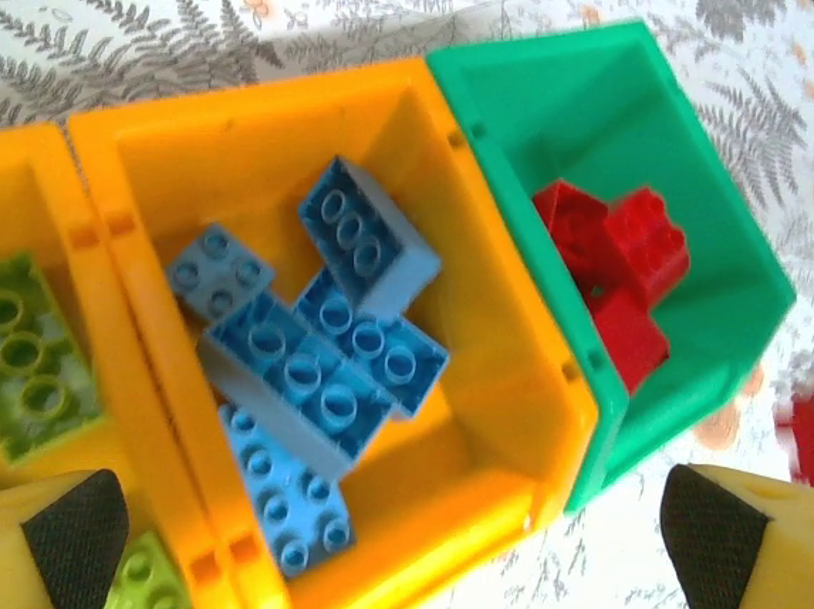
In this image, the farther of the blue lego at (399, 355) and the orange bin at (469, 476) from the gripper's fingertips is the orange bin.
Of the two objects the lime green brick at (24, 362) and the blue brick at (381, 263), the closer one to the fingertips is the blue brick.
